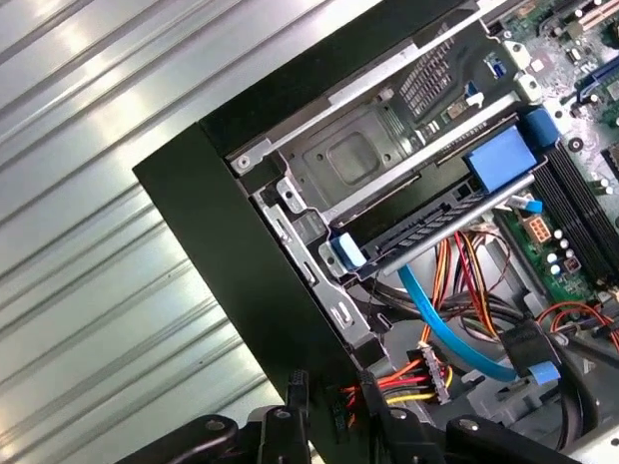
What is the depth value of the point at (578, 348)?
29.2 cm from the camera.
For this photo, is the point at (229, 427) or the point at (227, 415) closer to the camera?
The point at (229, 427) sits closer.
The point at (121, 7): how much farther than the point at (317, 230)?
Close to 15.0 cm.
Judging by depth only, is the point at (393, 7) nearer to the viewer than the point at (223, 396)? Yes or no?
yes
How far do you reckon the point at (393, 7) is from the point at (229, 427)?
That's roughly 16.7 cm.
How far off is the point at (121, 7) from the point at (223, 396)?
My estimate is 34.8 cm.
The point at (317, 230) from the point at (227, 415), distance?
That's roughly 23.9 cm.
